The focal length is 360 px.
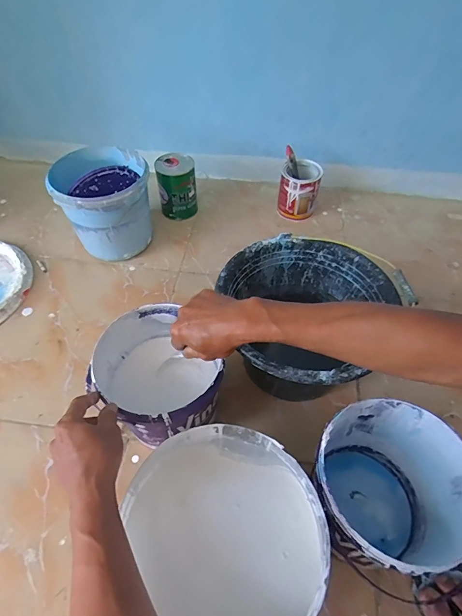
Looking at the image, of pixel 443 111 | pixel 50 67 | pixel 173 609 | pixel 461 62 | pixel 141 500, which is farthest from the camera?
pixel 50 67

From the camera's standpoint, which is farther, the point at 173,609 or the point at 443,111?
the point at 443,111

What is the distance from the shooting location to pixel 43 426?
642mm

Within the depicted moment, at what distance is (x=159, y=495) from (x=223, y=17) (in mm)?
993

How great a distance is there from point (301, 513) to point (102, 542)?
10.74 inches

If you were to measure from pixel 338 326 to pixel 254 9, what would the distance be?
2.649ft

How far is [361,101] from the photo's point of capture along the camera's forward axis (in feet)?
2.83

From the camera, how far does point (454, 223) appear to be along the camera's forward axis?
1.00 meters

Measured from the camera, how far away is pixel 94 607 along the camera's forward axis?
0.25 metres

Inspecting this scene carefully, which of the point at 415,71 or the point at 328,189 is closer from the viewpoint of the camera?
the point at 415,71

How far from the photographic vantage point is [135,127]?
41.34 inches

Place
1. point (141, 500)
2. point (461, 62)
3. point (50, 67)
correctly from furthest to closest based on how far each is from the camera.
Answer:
1. point (50, 67)
2. point (461, 62)
3. point (141, 500)

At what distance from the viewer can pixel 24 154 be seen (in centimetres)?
113.6

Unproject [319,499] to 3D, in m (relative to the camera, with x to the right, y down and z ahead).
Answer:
(0.101, 0.219, 0.416)

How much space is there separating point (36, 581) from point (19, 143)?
3.711 ft

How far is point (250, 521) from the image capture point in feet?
1.55

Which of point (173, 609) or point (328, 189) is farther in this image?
point (328, 189)

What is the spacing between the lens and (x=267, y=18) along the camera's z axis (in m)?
0.81

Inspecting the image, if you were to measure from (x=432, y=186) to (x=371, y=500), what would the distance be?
0.88 m

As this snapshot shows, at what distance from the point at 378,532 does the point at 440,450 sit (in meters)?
0.17

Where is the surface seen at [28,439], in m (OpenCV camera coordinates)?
(-0.349, 0.227, 0.627)

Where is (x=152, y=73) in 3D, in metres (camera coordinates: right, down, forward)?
(-0.208, -0.619, 0.963)

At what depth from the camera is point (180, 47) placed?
36.06 inches
